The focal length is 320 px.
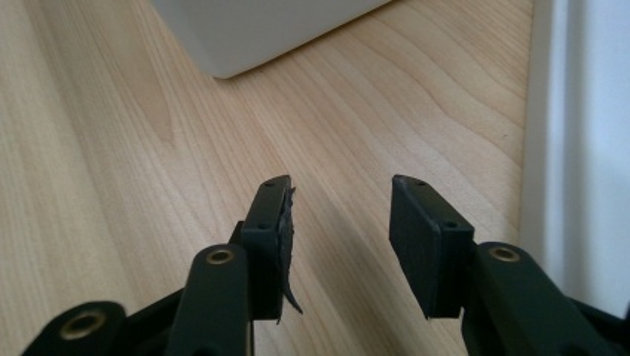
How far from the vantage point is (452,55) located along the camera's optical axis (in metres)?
0.144

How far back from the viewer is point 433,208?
7.6 cm

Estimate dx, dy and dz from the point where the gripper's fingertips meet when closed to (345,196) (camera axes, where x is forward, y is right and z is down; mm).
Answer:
(15, 3, 1)

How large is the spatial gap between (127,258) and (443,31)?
0.556 feet

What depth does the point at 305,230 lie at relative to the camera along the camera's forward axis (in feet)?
0.407

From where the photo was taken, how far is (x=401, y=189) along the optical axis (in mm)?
87

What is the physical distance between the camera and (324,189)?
0.129 metres

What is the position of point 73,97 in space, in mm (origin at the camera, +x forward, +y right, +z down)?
(162, -122, -41)

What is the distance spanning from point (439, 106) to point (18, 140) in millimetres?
198

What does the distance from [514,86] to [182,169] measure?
14.6cm

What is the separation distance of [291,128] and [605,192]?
0.367ft

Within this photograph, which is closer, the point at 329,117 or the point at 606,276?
the point at 606,276

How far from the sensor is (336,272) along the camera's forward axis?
117 mm

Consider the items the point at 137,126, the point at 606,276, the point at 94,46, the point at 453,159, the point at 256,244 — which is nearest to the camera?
the point at 256,244

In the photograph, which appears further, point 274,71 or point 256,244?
point 274,71

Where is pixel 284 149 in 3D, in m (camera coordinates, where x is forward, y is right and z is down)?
(0.137, -0.013, -0.012)

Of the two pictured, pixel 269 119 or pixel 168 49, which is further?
pixel 168 49

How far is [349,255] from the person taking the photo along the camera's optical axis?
0.119m

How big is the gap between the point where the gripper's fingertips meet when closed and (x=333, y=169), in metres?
0.021

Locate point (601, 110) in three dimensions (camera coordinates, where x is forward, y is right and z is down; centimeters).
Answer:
(10.2, 9.1, -2.1)

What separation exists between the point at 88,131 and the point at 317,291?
0.131m

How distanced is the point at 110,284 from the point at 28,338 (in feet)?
0.115

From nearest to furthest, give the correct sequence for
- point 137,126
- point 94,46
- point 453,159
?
1. point 453,159
2. point 137,126
3. point 94,46

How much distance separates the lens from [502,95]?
0.135 meters

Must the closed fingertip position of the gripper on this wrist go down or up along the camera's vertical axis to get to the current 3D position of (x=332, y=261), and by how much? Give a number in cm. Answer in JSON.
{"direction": "down", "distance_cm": 2.4}

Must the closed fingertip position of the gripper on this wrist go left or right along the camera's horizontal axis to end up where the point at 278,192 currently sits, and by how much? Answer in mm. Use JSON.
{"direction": "left", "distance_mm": 19}

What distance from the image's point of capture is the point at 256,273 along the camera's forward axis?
72 mm
